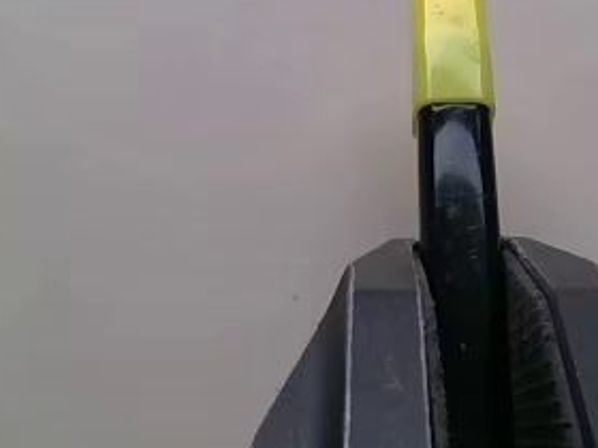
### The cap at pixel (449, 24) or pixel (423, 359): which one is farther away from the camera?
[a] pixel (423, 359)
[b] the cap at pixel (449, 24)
[b]

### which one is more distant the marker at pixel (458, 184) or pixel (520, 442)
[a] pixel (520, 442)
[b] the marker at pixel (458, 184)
[b]

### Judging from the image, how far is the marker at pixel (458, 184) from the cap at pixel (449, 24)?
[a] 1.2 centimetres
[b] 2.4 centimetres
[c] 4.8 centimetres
[b]

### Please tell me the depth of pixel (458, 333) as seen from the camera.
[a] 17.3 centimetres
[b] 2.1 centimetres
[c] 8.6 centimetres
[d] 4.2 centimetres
[c]

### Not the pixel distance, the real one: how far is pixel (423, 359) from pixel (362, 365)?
0.5 centimetres

